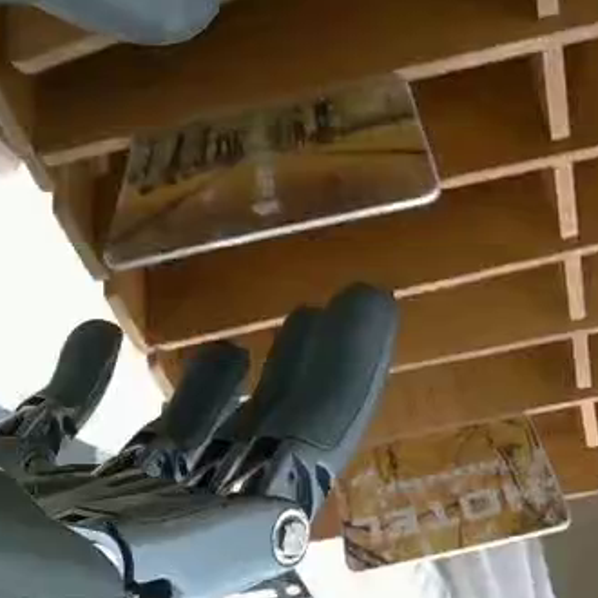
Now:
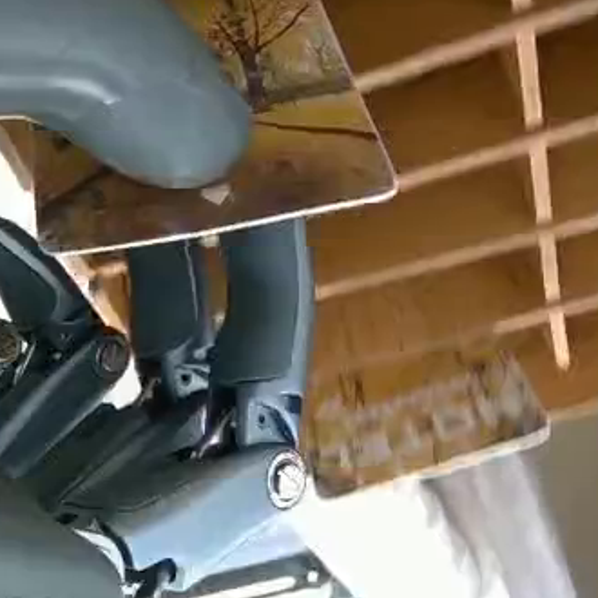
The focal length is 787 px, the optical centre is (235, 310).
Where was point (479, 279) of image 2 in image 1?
[513, 371]
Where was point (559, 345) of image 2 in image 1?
[589, 429]
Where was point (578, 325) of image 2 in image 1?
out of view
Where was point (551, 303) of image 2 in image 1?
[582, 393]
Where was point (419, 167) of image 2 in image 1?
[461, 269]
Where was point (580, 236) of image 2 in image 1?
out of view
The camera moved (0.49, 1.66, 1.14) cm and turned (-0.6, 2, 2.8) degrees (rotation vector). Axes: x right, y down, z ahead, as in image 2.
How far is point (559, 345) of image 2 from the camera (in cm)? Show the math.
Same point in image 1: (589, 429)
Lens distortion: small
Corrected for the turn = (589, 429) rotated by (0.6, -2, -2.8) degrees = (561, 402)
Shift in y = 402 − 345 = 57 px
Pixels from centre = 402 − 310 = 92 px
Depth = (focal length × move down − pixels from centre × move ahead) ÷ shift = (787 × 1.66 − 92 × 1.14) ÷ 57 = (1306.42 − 104.88) ÷ 57 = 1201.54 ÷ 57 = 21.1 cm
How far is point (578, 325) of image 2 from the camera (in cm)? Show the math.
Same point in image 1: out of view, so can't triangulate
Estimated depth ≈ 21.3 cm
